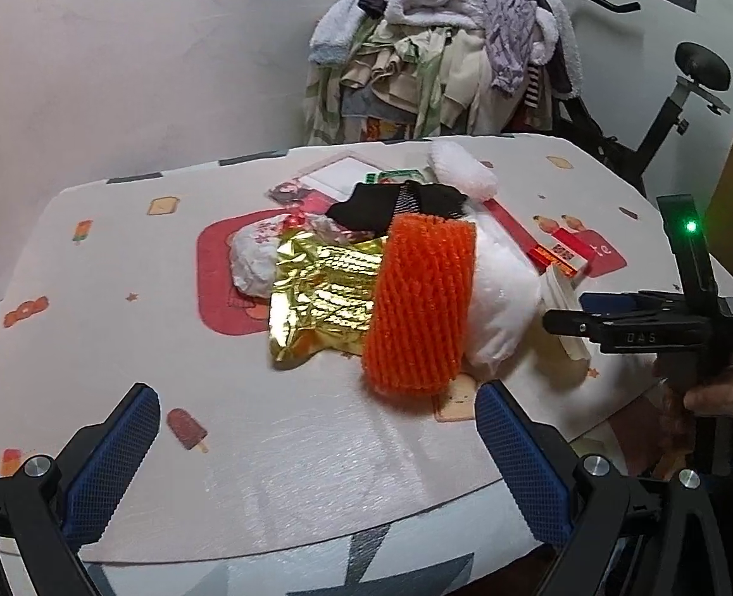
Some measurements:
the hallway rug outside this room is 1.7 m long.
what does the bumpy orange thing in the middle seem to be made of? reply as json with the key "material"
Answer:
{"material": "plastic foam netting"}
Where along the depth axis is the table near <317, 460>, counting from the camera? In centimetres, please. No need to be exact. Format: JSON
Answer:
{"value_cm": 25}
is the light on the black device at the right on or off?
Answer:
the light is on and glowing green.
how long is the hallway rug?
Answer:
the hallway rug is 1.7 m long.
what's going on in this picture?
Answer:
a gripper with blue textured pads is facing a pile of wrappers, packets and other odds and ends on a covered table, with a heap of fabric and an exercise bike behind it.
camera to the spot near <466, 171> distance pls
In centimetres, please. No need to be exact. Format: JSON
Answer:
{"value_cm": 46}
